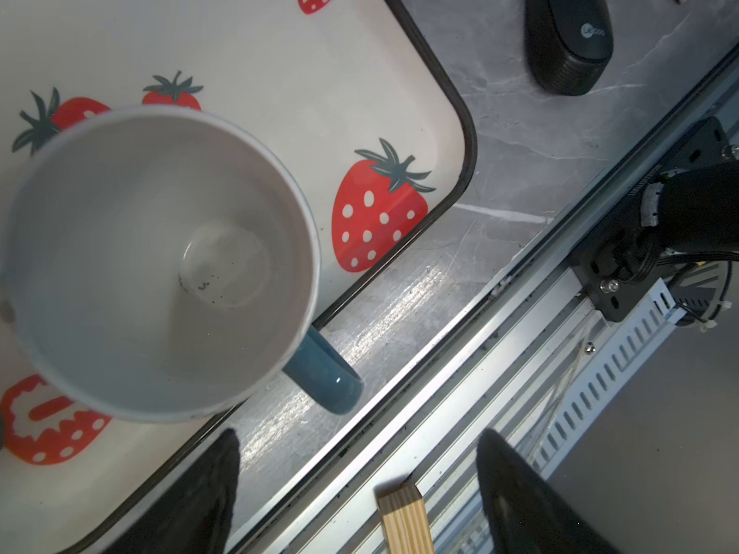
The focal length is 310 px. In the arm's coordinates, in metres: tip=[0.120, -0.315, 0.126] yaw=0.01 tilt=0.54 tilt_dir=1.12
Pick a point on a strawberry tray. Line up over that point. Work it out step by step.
Strawberry tray: pixel (326, 74)
Spot straight below the gripper: (341, 418)
Error right in the image ≈ 0.008 m, after correcting for the viewing angle (in raw pixels, the point is left of the landing spot)
Error up in the image ≈ 0.171 m
Image right, in the arm's axes = (cos(yaw), sin(yaw)) = (cos(0.01), sin(0.01)) = (1.000, 0.010)
Image up, in the arm's axes = (-sin(yaw), cos(yaw)) = (-0.010, 1.000)
Move = error right × image right + error up × image up = 0.008 × (1.000, 0.010) + 0.171 × (-0.010, 1.000) = (0.006, 0.171) m
Target = tip + move = (0.120, -0.315) + (0.006, 0.171) = (0.126, -0.144) m
Length of the move = √(0.006² + 0.171²) = 0.171 m
Lined up to begin with (within 0.02 m)? 0.171 ≥ 0.02, so no
